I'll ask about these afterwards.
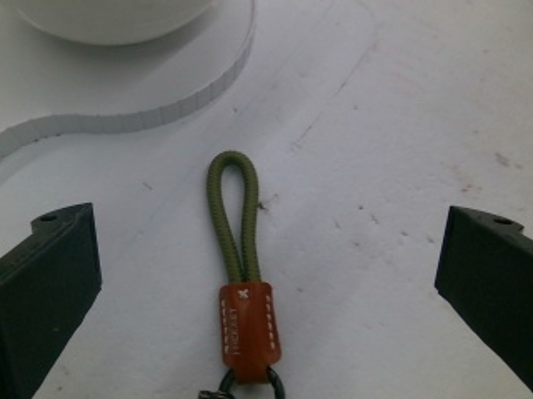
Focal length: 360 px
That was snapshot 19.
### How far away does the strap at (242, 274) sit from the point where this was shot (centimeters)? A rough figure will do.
~16 cm.

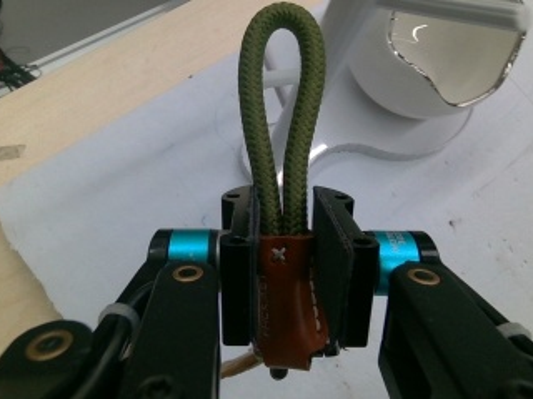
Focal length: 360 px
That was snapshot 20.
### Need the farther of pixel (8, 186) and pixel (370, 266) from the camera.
Pixel (8, 186).

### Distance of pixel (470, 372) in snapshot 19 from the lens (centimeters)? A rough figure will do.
~17 cm.

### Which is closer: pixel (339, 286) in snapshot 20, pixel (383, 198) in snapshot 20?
Pixel (339, 286) in snapshot 20.

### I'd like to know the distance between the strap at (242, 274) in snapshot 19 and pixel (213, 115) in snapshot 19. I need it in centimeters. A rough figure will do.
~9 cm.

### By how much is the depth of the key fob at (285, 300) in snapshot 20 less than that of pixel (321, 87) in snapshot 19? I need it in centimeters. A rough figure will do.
13 cm.

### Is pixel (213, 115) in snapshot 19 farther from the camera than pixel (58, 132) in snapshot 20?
No.

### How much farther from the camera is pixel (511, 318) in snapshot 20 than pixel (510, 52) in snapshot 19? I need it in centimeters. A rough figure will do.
6 cm.

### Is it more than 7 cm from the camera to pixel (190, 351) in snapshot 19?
Yes.

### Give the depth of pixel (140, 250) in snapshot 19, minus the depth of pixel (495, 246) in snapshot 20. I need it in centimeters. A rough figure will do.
-17 cm.

